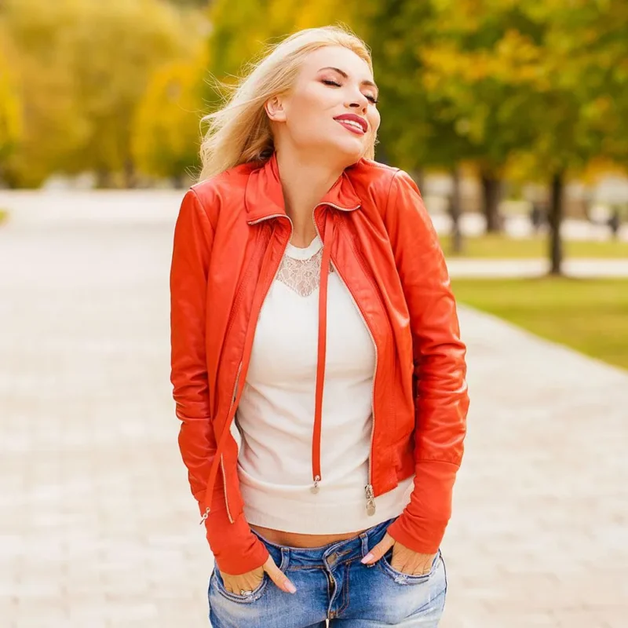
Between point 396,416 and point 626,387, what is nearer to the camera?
point 396,416

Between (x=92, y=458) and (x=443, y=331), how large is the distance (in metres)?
5.11

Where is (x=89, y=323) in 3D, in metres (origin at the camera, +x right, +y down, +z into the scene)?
(-2.51, 0.11, 14.38)

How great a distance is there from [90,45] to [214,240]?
76.2 m

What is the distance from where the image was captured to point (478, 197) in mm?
51219

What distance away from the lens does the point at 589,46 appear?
1250 centimetres

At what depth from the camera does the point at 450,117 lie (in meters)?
22.2

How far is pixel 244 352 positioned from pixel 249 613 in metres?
0.56

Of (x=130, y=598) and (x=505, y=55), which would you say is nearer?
(x=130, y=598)

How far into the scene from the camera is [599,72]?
12.6 metres

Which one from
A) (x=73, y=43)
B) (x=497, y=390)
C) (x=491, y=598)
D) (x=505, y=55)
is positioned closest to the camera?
(x=491, y=598)

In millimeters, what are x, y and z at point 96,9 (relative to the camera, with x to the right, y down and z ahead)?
(-12949, -18147, 76500)

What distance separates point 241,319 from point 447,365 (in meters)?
0.43

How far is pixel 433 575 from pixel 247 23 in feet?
128

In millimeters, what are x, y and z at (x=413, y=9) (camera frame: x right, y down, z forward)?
(1724, -5295, 22266)

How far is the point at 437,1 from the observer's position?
16844 millimetres

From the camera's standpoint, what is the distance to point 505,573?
5168 millimetres

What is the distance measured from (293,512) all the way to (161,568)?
280 cm

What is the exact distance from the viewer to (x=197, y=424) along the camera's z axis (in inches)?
101

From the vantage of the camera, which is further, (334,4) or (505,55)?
(334,4)

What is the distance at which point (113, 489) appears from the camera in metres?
6.60

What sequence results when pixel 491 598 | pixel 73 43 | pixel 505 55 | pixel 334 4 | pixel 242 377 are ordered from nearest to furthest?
pixel 242 377
pixel 491 598
pixel 505 55
pixel 334 4
pixel 73 43

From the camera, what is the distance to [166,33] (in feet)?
256
